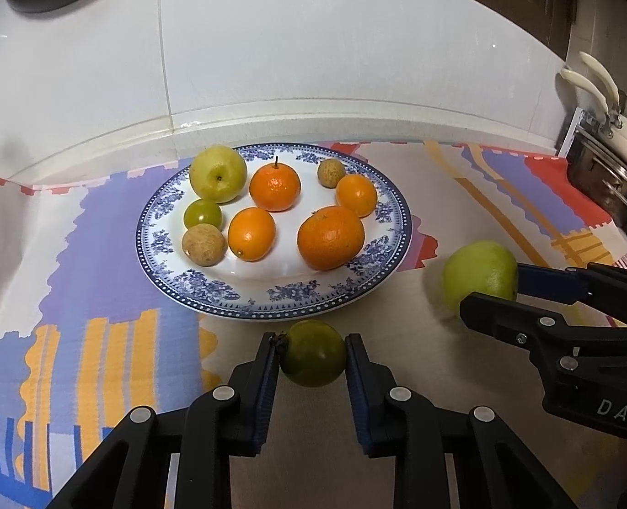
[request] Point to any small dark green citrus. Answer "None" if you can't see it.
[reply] (313, 352)
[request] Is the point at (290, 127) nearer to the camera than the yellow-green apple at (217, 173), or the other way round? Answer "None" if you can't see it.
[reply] the yellow-green apple at (217, 173)
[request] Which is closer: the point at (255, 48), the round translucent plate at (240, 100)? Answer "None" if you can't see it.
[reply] None
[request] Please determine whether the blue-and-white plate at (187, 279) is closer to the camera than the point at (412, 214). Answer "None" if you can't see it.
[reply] yes
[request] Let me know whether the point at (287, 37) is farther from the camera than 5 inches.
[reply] yes
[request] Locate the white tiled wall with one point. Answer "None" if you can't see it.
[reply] (314, 51)
